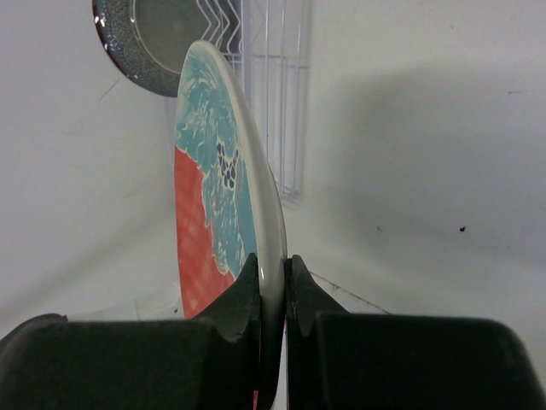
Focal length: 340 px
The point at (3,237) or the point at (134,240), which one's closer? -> The point at (3,237).
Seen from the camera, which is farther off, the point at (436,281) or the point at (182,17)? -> The point at (182,17).
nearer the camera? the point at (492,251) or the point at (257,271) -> The point at (257,271).
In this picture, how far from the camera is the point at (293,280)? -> About 11 centimeters.
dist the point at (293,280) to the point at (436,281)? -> About 32 centimeters.
